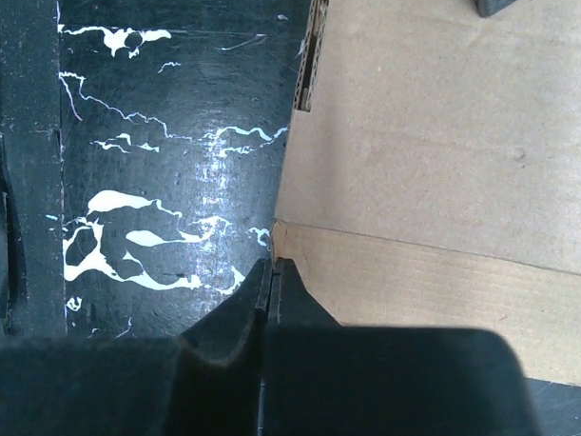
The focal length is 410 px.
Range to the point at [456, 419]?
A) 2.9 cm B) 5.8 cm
A

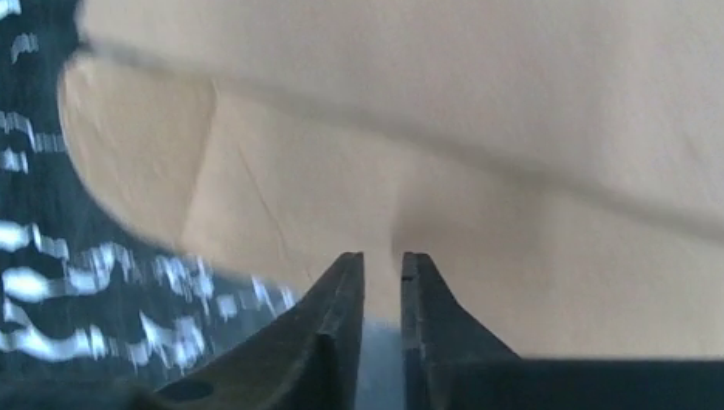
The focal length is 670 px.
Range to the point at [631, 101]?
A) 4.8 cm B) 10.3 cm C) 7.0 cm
B

